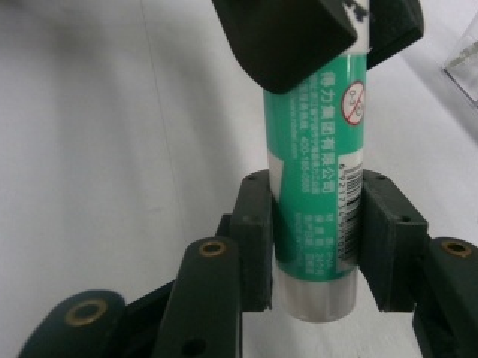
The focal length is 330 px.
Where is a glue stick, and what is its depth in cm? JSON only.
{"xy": [314, 115], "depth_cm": 7.4}
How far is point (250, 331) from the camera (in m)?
0.13
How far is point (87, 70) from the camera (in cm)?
18.8
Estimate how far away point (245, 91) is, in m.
0.20
